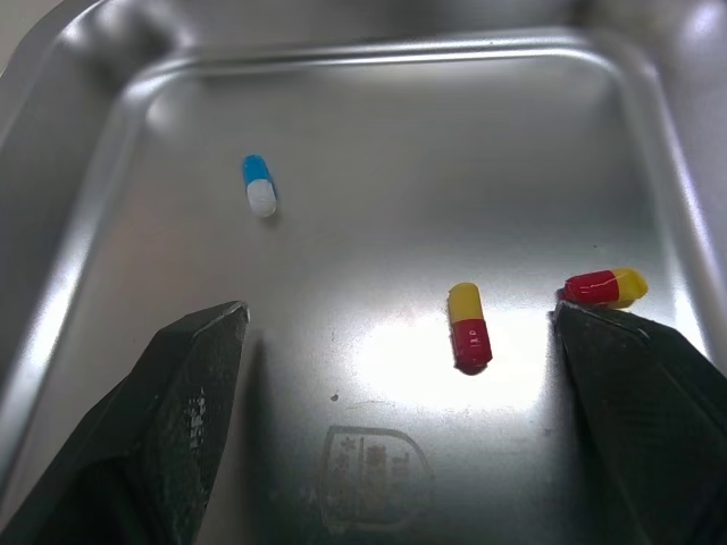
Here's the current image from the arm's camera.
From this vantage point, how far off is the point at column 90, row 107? Around 5.5 in
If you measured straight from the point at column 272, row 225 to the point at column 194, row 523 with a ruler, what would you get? Around 3.0 in
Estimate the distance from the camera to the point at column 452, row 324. Around 4.0 in
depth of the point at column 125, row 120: Around 5.8 in
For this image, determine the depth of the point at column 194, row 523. Around 2.7 in
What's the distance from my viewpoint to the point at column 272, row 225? Around 4.8 in
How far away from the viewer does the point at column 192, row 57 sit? Around 6.0 in
